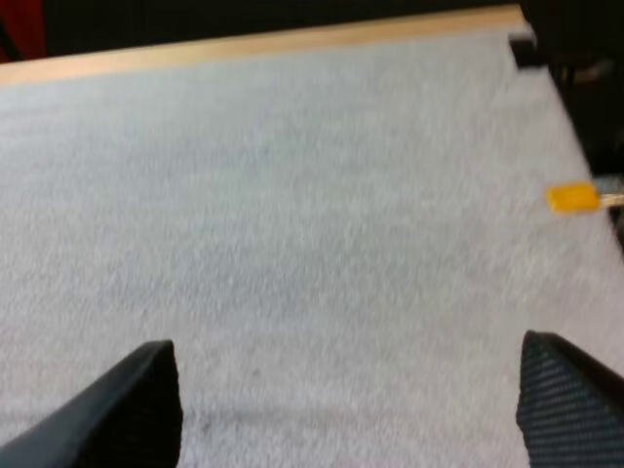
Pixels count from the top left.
**how far between the surface at <522, 109> and the surface at <546, 86>
Use a full sentence.**
The 3D distance between the surface at <522, 109> and the surface at <546, 86> comes to 0.046 metres.

**How far away from the viewer does the surface at <386, 191> sit? Tell me briefly.**
The depth at the surface at <386, 191> is 0.494 metres.

**Which is farther out, the surface at <522, 109> or the surface at <169, 99>? Use a full sentence.**
In this photo, of the surface at <522, 109> and the surface at <169, 99>, the more distant one is the surface at <169, 99>.

